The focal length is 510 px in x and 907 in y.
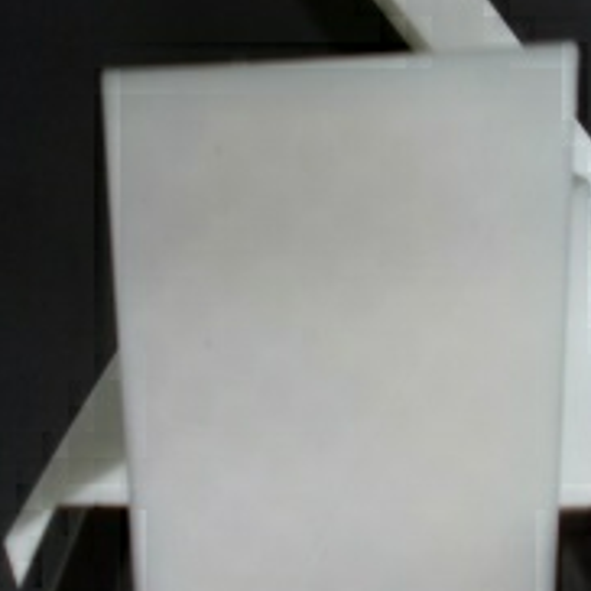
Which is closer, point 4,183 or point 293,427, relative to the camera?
point 293,427

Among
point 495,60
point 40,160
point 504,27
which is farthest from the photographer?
point 40,160

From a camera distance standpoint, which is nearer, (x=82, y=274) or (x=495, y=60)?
(x=495, y=60)

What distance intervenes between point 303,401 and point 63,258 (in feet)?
0.663

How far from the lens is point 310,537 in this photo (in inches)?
2.84

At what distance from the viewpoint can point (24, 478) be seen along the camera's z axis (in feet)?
0.829

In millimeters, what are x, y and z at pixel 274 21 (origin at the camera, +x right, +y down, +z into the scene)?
(-9, -68, 223)

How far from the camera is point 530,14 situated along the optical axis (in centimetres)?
21.9

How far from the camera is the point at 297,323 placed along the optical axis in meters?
0.068

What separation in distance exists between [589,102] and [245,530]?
213 millimetres

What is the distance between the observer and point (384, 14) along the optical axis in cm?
21.8

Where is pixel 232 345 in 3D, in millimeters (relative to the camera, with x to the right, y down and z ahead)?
(-8, 4, 69)

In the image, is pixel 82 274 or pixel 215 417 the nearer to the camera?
pixel 215 417

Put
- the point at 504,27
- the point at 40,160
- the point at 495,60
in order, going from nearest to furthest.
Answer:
the point at 495,60 → the point at 504,27 → the point at 40,160

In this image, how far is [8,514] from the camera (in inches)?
10.04

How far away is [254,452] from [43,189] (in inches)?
7.94

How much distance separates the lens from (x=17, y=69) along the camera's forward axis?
9.05 inches

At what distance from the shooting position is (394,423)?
0.070 m

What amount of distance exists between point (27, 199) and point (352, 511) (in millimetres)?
214

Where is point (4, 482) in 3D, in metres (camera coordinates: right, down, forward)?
(-0.140, 0.051, 0.253)

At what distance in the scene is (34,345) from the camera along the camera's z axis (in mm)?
245
